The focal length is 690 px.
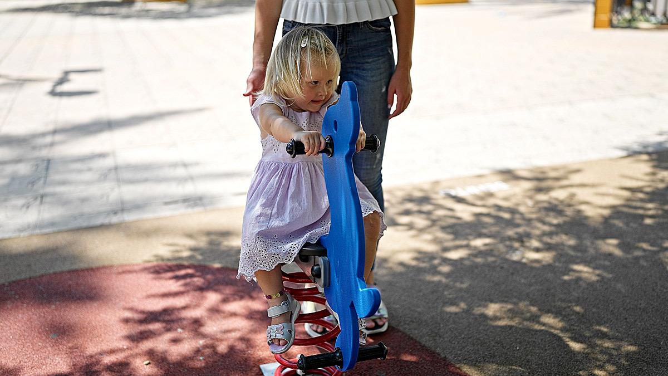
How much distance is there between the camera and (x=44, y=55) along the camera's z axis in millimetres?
11695

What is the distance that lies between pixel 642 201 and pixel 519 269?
5.14 feet

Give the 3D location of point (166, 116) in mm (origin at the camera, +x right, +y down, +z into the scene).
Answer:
(-1851, -792, 7586)

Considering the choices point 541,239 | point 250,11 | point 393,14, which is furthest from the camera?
point 250,11

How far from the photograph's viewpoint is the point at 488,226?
4602 mm

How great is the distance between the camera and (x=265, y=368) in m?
3.01

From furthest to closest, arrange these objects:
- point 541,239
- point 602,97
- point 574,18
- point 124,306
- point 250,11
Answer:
point 250,11 → point 574,18 → point 602,97 → point 541,239 → point 124,306

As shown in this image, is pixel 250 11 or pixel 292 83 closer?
pixel 292 83

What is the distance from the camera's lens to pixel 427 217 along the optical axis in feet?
15.7

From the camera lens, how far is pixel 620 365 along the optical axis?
9.87 ft

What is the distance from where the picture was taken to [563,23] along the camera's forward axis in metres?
14.3

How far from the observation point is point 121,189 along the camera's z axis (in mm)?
5348

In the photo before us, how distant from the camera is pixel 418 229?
460cm

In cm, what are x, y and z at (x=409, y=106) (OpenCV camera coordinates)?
(88, -95, 796)

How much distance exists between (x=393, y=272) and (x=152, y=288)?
1371 mm

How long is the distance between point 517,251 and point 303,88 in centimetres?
221

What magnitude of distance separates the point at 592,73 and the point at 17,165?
7.22 meters

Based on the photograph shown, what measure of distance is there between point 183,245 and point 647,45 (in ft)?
31.8

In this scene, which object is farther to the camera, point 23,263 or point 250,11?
point 250,11

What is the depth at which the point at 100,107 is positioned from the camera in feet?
26.3

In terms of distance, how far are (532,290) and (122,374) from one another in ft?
7.03

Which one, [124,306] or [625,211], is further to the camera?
[625,211]

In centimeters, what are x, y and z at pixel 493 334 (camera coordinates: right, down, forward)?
(77, 70, 330)
